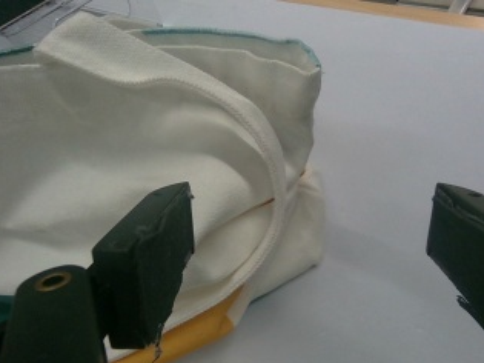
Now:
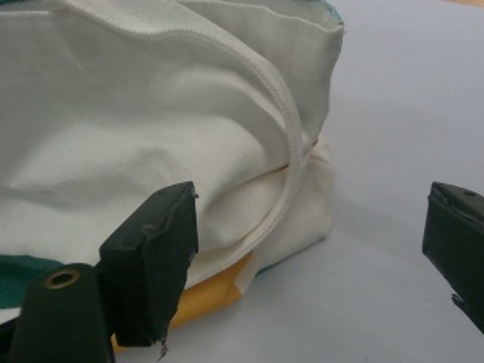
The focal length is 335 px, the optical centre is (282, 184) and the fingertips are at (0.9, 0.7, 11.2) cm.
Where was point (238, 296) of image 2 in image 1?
[231, 328]
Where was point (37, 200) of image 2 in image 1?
[32, 239]
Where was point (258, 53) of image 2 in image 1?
[242, 94]
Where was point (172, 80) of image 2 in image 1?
[161, 121]
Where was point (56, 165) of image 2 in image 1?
[50, 205]
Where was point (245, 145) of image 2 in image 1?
[230, 183]
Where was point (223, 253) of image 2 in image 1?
[213, 289]
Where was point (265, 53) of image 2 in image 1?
[249, 93]
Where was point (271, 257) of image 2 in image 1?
[263, 287]
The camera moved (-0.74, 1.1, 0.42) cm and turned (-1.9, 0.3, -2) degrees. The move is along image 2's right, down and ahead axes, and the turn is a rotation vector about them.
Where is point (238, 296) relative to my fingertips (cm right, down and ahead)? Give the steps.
Same point in image 1: (231, 328)
Lens distortion: small, but the shift is too small to rely on once the turn is undone
Depth by eye ~ 17.1 cm
Right of the camera = (x - centre x) * depth / focal length = (238 - 282) * 17.1 / 335 = -2.2 cm
Down from the camera = (y - centre y) * depth / focal length = (296 - 184) * 17.1 / 335 = 5.7 cm
Offset = (right, down, depth) - fingertips = (-2.2, 5.7, 17.1) - (0.9, 0.7, 11.2) = (-3.1, 5.0, 5.9) cm
Between the fingers? no
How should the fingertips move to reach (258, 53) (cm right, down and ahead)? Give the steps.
Same point in image 1: (242, 94)
Lens distortion: small
Corrected for the turn = (242, 94) rotated by (1.9, -0.3, 2) degrees = (243, 81)
Parallax in y = 81 - 53 = 28 px
Pixels from centre = 81 - 184 = -103 px
Depth = (focal length * move down - pixels from centre * move ahead) / parallax = (335 * 1.1 - (-103) * 0.42) / 28 = (368.5 - (-43.26)) / 28 = 411.76 / 28 = 14.7 cm
Right of the camera = (x - centre x) * depth / focal length = (258 - 282) * 14.7 / 335 = -1.1 cm
Down from the camera = (y - centre y) * depth / focal length = (53 - 184) * 14.7 / 335 = -5.7 cm
Offset = (right, down, depth) - fingertips = (-1.1, -5.7, 14.7) - (0.9, 0.7, 11.2) = (-2.0, -6.4, 3.5) cm
Between the fingers? no
